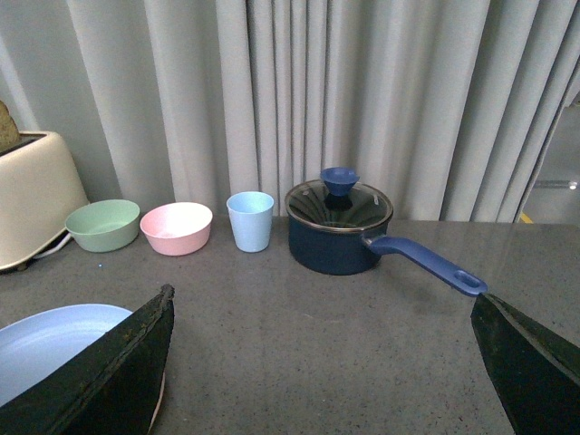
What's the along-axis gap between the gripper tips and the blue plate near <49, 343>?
Still 20.9 centimetres.
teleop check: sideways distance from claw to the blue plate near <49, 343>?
My estimate is 28.6 centimetres to the left.
